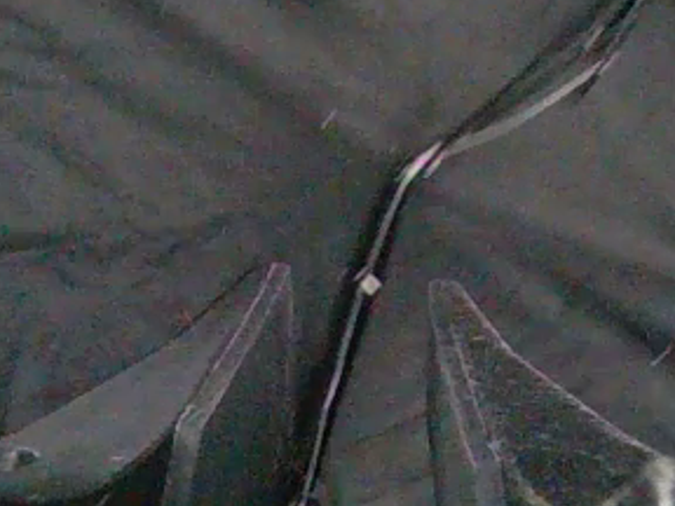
(1) Between the spot at pixel (x=78, y=85) and the spot at pixel (x=92, y=415), how far is it (millimeters)? Digits only.
Solution: 194
(2) how far away is the spot at pixel (x=273, y=36) from the camera in this shot
Measure in millimeters. Digits only.
Solution: 265
(3) Please tell me the depth of the spot at pixel (x=78, y=85) as seen from the camera. Measure in millimeters. Digits only.
Solution: 265
